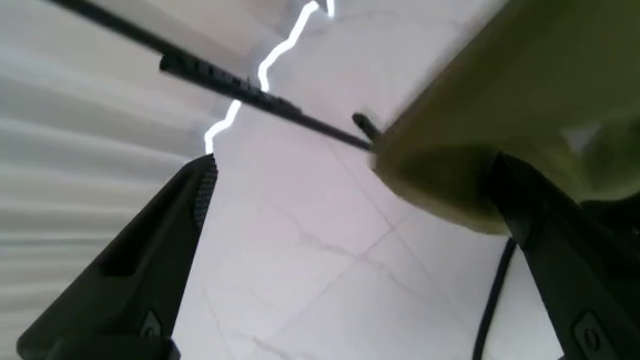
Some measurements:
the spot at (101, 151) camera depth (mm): 1284
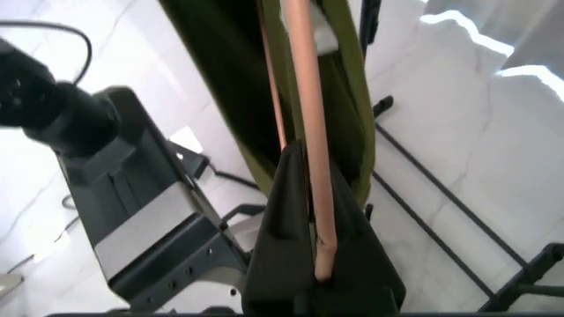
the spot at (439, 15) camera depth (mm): 1249
